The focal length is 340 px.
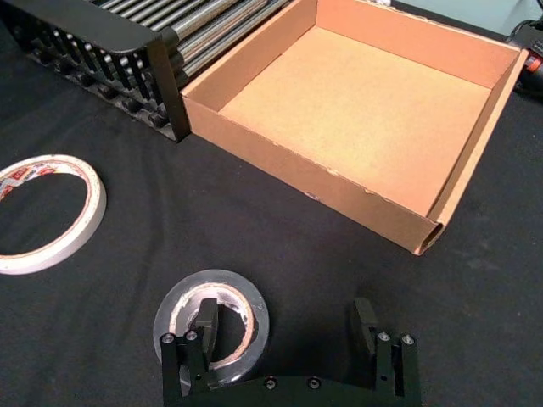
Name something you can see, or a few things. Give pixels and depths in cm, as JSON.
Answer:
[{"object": "brown box", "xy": [356, 101], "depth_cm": 29.4}, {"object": "white tape", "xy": [96, 203], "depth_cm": 22.9}, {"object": "black box", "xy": [85, 25], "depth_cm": 20.8}, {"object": "silver tape", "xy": [254, 305], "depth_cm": 18.7}]

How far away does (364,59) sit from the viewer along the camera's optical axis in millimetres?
327

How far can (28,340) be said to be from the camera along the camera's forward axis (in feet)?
0.625

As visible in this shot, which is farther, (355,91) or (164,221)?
(355,91)

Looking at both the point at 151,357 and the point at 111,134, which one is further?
the point at 111,134

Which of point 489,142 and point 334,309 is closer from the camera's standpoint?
point 334,309

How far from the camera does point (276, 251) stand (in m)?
0.218

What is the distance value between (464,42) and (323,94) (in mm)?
129

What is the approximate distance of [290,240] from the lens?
22.2 centimetres

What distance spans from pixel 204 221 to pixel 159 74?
0.103m

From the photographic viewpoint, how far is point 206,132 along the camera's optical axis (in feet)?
0.865

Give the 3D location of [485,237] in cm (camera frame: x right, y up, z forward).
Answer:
(14.2, -2.0, 22.2)

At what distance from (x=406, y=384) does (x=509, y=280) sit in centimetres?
11.6

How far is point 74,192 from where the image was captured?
0.808 ft

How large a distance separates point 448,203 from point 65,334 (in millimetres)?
233

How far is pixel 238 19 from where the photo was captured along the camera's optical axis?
268mm

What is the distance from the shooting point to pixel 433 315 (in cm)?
19.5

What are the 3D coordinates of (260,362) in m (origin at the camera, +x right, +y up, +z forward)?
(-0.007, -0.084, 0.182)
